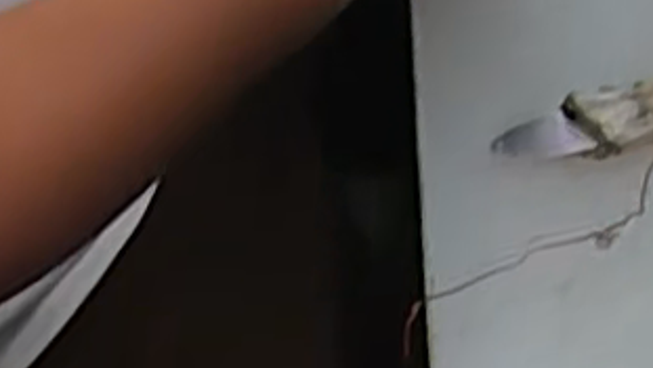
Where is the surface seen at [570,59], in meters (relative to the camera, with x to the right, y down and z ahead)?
(0.100, -0.051, 0.547)

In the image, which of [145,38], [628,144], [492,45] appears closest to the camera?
[145,38]

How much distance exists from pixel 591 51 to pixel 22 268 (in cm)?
25.5

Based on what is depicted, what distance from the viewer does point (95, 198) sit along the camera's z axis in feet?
1.385

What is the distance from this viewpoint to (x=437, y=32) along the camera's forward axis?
1.661 ft

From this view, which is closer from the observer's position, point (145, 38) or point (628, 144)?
point (145, 38)

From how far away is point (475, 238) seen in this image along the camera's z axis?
1.401 feet

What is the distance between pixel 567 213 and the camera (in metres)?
0.420

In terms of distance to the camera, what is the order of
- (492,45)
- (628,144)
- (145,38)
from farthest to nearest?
(492,45) > (628,144) > (145,38)

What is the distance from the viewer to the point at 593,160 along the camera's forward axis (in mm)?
442

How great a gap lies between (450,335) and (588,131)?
93 mm

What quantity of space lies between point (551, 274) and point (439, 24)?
0.430ft

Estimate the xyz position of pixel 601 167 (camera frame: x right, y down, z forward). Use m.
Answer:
(0.090, -0.006, 0.438)

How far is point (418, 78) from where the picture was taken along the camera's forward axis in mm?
521

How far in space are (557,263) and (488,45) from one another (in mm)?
135

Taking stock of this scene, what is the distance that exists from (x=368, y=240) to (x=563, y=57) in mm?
111

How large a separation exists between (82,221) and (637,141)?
0.184 meters

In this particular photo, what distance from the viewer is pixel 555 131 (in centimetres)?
45.5

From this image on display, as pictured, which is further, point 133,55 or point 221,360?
point 221,360

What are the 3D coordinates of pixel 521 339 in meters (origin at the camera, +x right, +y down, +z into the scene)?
(0.059, 0.047, 0.400)

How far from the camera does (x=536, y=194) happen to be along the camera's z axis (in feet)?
1.415

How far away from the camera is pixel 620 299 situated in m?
0.398

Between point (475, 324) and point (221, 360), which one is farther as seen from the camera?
point (221, 360)
